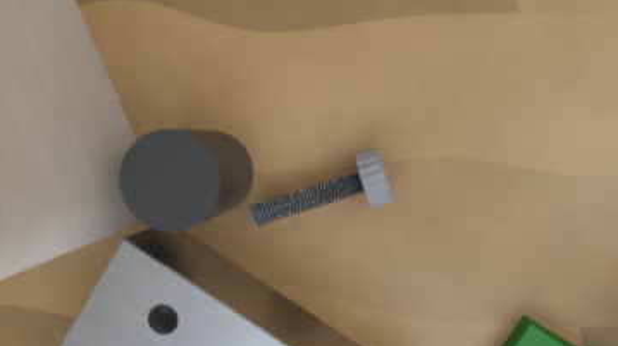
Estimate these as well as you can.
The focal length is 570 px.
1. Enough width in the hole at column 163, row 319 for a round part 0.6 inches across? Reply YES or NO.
NO
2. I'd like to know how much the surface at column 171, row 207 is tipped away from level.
~0°
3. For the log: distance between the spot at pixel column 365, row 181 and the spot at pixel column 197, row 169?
~2.0 inches
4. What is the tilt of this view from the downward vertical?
~10°
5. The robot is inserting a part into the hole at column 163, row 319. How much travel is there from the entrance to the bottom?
~0.5 inches
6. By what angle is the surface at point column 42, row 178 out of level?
~90°
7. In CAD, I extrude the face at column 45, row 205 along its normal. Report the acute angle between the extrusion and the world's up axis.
~90°
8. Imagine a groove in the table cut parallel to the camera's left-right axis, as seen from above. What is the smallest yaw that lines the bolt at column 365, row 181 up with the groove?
~18°
